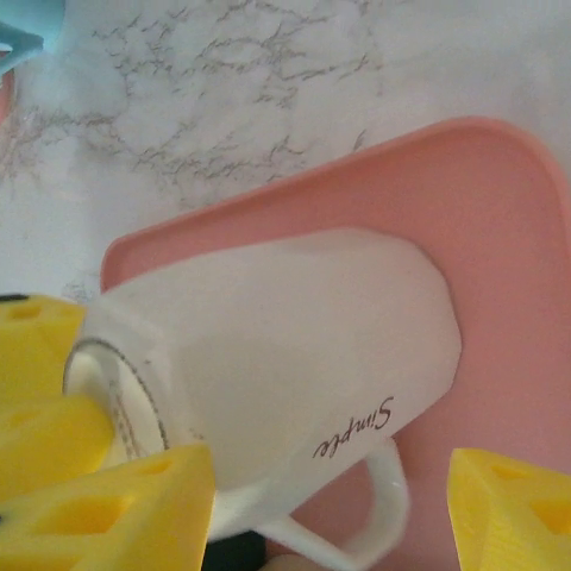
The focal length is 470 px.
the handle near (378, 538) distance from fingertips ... 128 millimetres
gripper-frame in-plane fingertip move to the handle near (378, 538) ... right 20 millimetres and down 107 millimetres
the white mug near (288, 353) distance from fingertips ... 28 millimetres
